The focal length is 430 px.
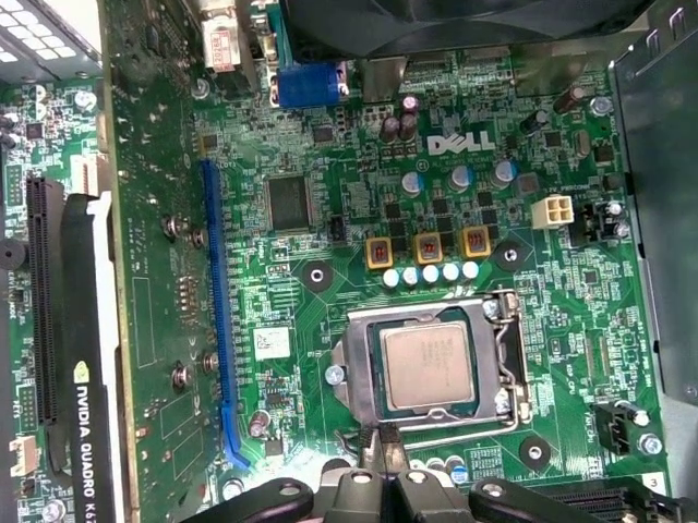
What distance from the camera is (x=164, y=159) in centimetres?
12.2

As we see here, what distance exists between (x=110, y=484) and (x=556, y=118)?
0.19 meters

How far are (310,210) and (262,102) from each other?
0.157ft

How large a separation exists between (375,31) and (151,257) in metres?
0.08

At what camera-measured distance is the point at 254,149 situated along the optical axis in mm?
170

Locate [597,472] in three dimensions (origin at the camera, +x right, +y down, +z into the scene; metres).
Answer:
(0.094, 0.078, 0.162)

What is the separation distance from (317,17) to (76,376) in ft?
0.33

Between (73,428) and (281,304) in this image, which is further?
(281,304)

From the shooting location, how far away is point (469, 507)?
95mm

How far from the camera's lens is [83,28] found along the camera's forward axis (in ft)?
0.48

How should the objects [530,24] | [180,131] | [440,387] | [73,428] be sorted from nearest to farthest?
1. [73,428]
2. [530,24]
3. [180,131]
4. [440,387]

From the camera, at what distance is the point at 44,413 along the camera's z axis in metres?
0.15

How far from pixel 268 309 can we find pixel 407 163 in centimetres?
7.9

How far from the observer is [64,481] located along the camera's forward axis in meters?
0.15

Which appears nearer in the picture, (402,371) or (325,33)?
(325,33)

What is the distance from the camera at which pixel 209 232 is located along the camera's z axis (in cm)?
15.6

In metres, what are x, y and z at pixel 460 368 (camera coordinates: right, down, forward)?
(0.041, 0.038, 0.159)

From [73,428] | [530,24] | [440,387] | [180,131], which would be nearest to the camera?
[73,428]

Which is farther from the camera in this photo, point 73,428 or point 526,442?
point 526,442

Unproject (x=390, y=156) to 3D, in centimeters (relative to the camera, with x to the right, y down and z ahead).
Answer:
(1.6, -4.4, 17.0)

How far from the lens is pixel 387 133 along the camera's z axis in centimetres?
16.4

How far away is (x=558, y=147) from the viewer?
0.17m

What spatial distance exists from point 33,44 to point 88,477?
147mm
